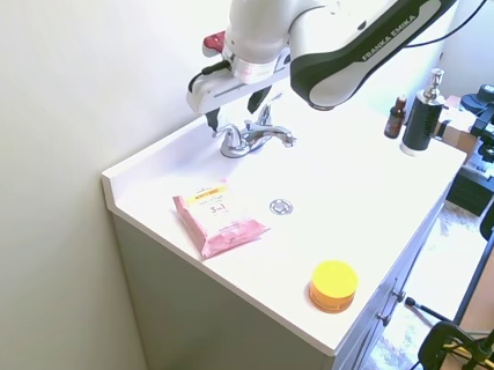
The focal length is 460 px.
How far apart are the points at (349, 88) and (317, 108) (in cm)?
5.6
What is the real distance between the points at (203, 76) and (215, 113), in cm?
12.1
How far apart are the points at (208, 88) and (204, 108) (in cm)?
5.1
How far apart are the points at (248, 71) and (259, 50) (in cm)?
4.7
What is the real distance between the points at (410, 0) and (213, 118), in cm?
41.7
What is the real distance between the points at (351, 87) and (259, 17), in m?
0.150
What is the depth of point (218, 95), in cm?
73.4
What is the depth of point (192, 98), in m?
0.727
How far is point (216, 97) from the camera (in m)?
0.738
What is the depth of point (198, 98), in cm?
71.5
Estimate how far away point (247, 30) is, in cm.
62.3
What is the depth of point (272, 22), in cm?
60.6
